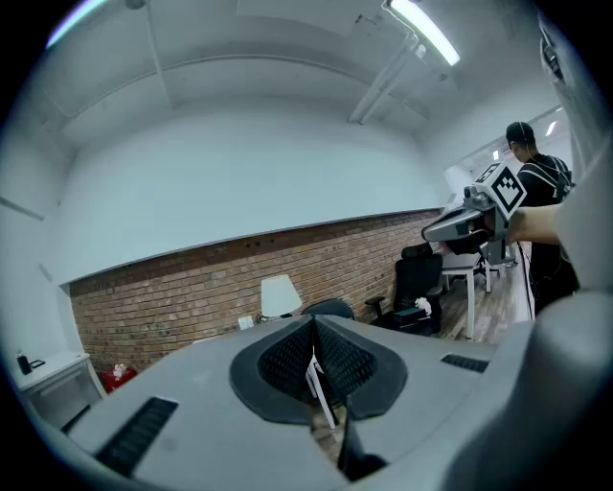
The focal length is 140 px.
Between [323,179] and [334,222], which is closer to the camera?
[323,179]

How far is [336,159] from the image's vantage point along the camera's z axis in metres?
1.32

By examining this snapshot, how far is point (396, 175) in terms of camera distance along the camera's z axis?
1.63m

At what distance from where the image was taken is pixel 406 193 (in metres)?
1.64

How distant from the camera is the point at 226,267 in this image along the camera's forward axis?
3.258ft

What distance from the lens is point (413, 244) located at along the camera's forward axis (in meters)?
1.72

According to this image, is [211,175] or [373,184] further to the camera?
[373,184]

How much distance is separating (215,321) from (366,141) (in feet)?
8.16

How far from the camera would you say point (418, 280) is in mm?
1234

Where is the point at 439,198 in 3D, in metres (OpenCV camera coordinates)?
(2.389, -0.868, 2.052)

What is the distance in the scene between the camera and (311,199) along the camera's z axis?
115.5cm

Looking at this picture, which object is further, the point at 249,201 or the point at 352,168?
the point at 352,168

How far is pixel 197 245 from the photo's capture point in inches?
32.95

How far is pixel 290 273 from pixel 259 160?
964mm

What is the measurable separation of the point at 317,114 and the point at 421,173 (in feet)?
6.42

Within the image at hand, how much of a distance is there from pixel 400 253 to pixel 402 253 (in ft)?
0.53

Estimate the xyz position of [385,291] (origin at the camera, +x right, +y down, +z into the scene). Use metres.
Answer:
(0.832, 0.496, 1.425)

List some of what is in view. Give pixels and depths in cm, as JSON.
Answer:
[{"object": "table lamp", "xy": [279, 294], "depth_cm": 67.6}]
